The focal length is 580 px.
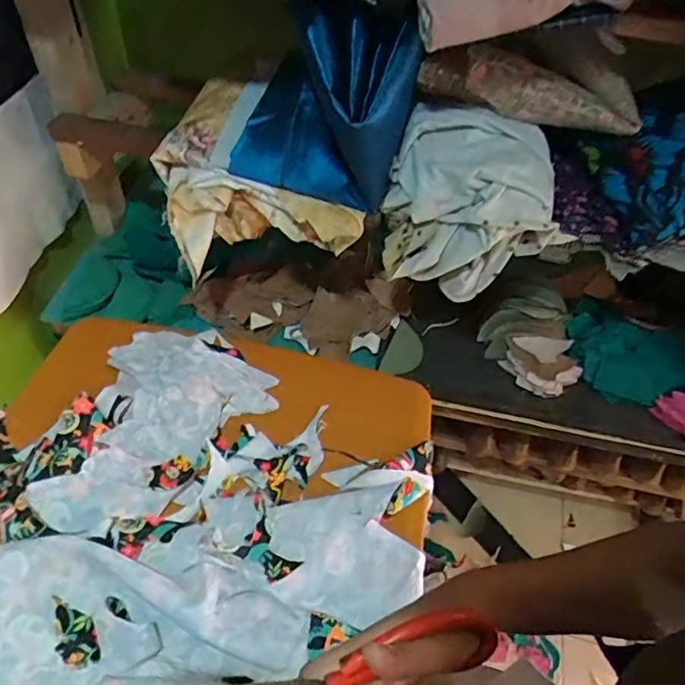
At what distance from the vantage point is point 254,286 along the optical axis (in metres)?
0.882

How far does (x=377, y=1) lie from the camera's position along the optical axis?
0.540 m

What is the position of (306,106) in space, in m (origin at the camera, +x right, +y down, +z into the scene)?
(-0.041, -0.270, 0.663)

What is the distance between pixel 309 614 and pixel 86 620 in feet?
0.652

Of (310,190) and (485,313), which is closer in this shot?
(310,190)

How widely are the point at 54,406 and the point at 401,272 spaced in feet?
1.418

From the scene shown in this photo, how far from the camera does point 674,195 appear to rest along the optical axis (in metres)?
0.596

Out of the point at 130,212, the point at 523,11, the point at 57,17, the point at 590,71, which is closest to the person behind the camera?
the point at 523,11

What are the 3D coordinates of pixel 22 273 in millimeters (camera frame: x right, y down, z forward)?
(-494, -106, 893)

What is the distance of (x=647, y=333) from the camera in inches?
34.20

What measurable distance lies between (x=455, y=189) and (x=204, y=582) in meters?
0.463

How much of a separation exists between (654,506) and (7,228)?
1233 mm

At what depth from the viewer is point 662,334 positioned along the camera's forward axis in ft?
2.864

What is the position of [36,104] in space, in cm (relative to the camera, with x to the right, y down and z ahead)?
(-42.4, -33.0, 80.2)

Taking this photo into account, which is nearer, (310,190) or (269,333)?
(310,190)

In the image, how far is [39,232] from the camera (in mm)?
910

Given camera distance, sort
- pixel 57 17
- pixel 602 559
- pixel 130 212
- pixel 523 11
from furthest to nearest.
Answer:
pixel 130 212 → pixel 57 17 → pixel 523 11 → pixel 602 559

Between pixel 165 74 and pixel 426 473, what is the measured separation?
2.194 ft

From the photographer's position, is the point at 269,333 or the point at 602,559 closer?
the point at 602,559

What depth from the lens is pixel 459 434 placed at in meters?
0.936

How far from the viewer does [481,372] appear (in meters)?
0.839

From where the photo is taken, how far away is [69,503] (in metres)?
0.572

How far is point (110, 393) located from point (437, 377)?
1.439 ft
